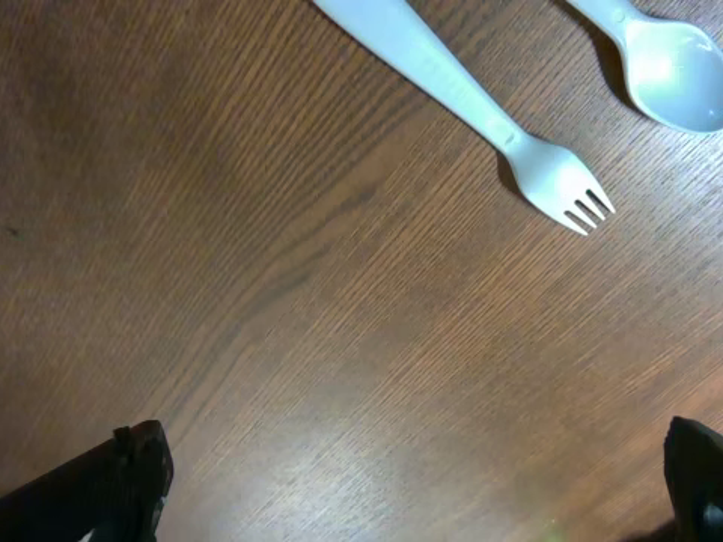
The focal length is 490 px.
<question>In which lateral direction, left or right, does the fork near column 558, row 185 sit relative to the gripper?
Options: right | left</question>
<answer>right</answer>
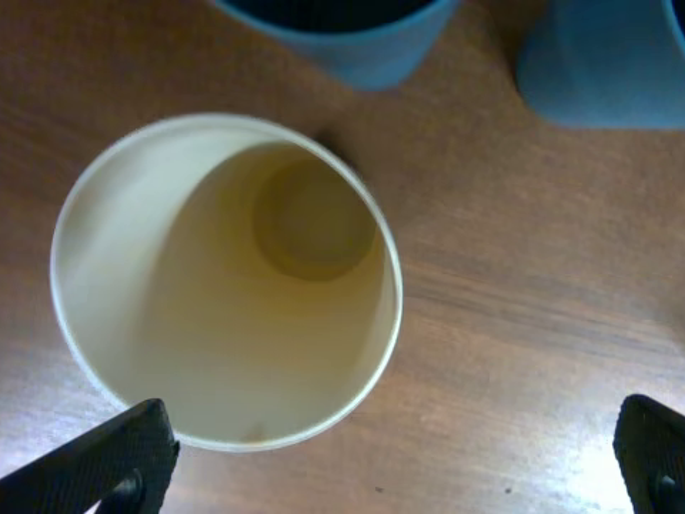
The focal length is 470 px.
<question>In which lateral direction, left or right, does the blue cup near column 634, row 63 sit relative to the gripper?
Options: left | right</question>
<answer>right</answer>
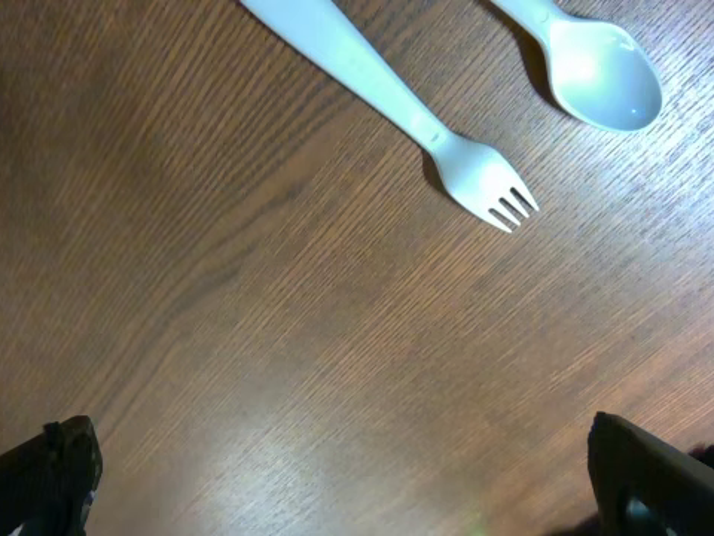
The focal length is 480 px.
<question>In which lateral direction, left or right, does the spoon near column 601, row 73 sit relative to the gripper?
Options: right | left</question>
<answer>right</answer>
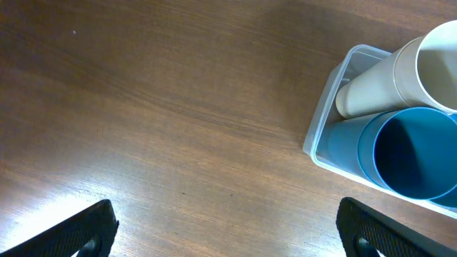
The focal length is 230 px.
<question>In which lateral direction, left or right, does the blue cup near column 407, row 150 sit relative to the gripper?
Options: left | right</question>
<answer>right</answer>
